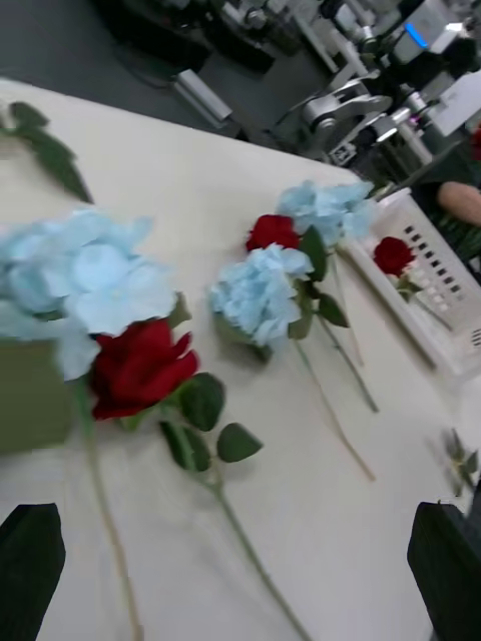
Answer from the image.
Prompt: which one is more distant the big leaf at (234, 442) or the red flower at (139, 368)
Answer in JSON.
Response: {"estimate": "big leaf"}

